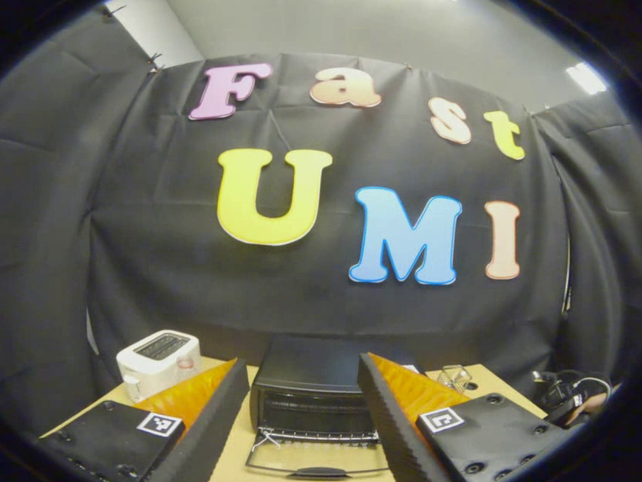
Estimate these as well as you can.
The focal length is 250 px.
Of the black electric oven at (319, 392) and point (396, 201), which sits deeper in the scene?
Options: point (396, 201) | the black electric oven at (319, 392)
=> point (396, 201)
Order the white toaster at (158, 358) and point (349, 304) by distance to the camera: which is closest?
Options: the white toaster at (158, 358) | point (349, 304)
=> the white toaster at (158, 358)
How far away does point (305, 232) sit from the point where this was shot?
Options: 71 centimeters | 128 centimeters
=> 71 centimeters
From the camera's point of view, is point (224, 113) more than 30 centimeters away?
Options: No | Yes
=> Yes
Checking: how far is point (313, 113) from my camera right now?
Options: 208 centimeters | 126 centimeters | 76 centimeters | 343 centimeters
=> 76 centimeters
